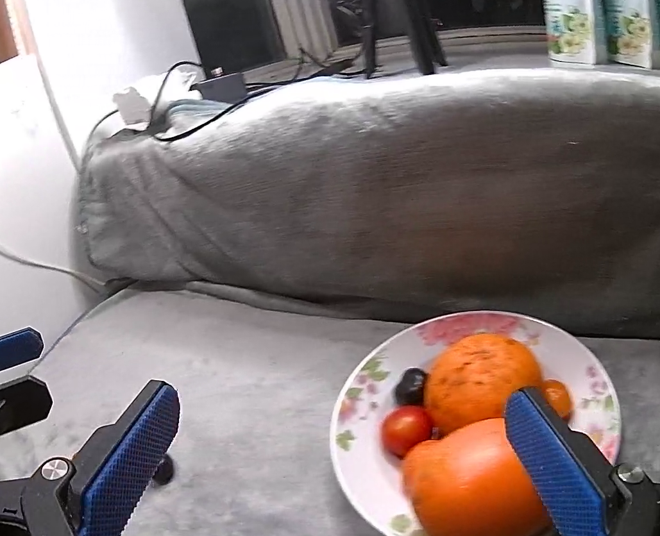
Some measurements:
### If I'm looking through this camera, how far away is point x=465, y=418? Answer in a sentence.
In this image, the depth of point x=465, y=418 is roughly 19.1 centimetres.

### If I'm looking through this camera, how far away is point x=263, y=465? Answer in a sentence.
In this image, the depth of point x=263, y=465 is roughly 25.2 centimetres.

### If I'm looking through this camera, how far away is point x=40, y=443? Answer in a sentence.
In this image, the depth of point x=40, y=443 is roughly 30.0 centimetres.

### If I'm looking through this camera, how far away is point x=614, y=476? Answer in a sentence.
In this image, the depth of point x=614, y=476 is roughly 5.9 centimetres.

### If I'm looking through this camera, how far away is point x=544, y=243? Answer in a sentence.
In this image, the depth of point x=544, y=243 is roughly 24.1 centimetres.

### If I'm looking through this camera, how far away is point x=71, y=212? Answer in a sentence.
In this image, the depth of point x=71, y=212 is roughly 48.5 centimetres.

